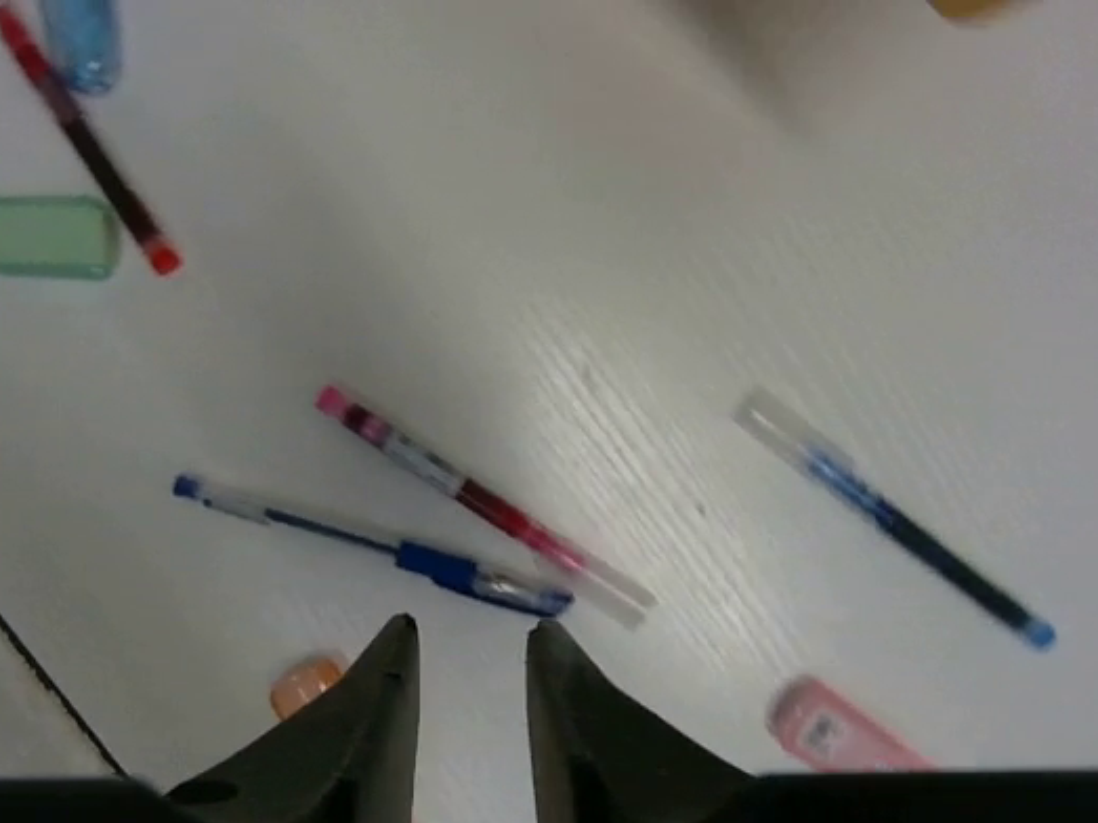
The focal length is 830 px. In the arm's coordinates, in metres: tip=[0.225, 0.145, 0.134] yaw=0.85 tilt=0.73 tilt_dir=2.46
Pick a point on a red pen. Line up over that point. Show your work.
Red pen: pixel (483, 507)
Spot straight below the gripper: (490, 521)
Error right in the picture ≈ -0.002 m
Error up in the picture ≈ 0.006 m
Picture right, in the arm's axes = (cos(yaw), sin(yaw)) = (cos(0.85), sin(0.85)) = (0.660, 0.751)
Picture up, in the arm's axes = (-sin(yaw), cos(yaw)) = (-0.751, 0.660)
Move = error right × picture right + error up × picture up = -0.002 × (0.660, 0.751) + 0.006 × (-0.751, 0.660) = (-0.006, 0.002) m
Target = tip + move = (0.225, 0.145) + (-0.006, 0.002) = (0.219, 0.147) m
Length of the move = √((-0.006)² + 0.002²) = 0.006 m
Lined up to begin with (within 0.02 m)? 0.006 < 0.02, so yes
